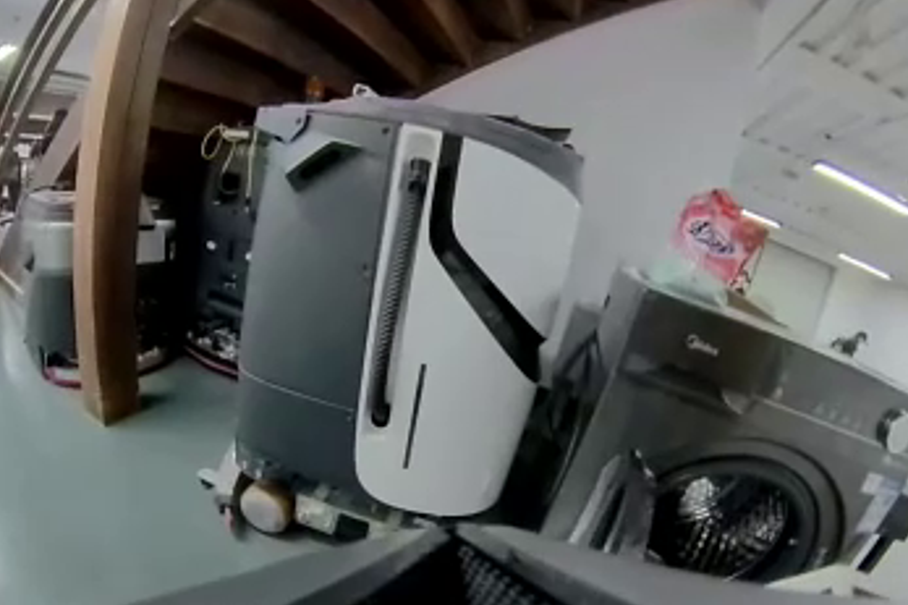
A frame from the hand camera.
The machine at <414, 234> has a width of 62.3cm.
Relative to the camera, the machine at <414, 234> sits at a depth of 68.9cm.
